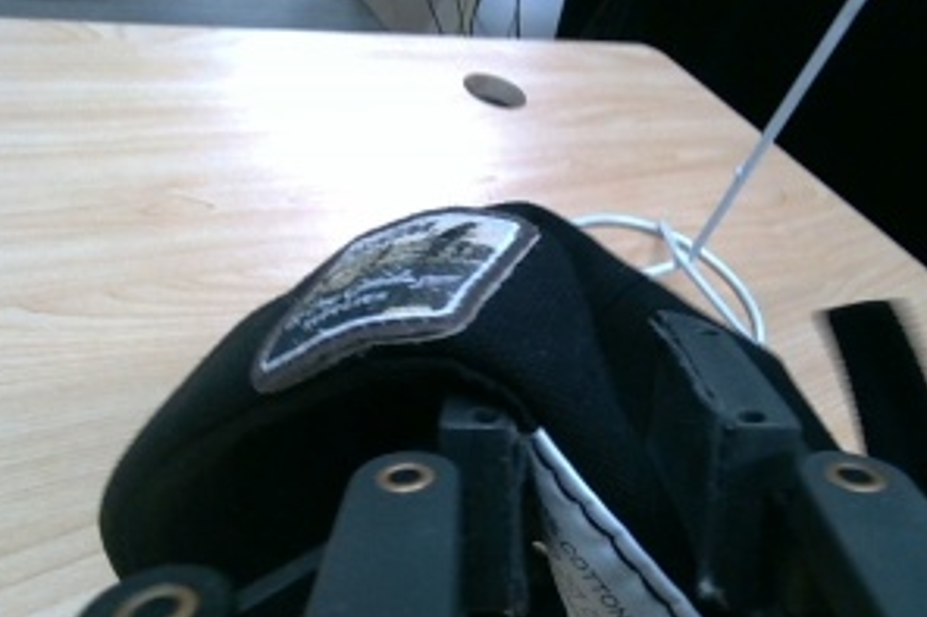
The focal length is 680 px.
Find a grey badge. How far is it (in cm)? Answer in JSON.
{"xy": [396, 289], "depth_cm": 10.1}
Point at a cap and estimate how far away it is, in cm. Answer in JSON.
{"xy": [512, 346], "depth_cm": 9.1}
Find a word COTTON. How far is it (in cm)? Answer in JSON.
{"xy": [593, 580], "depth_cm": 9.0}
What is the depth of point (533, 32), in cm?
171.2
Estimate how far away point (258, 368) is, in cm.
10.0
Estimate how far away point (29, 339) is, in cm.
25.0
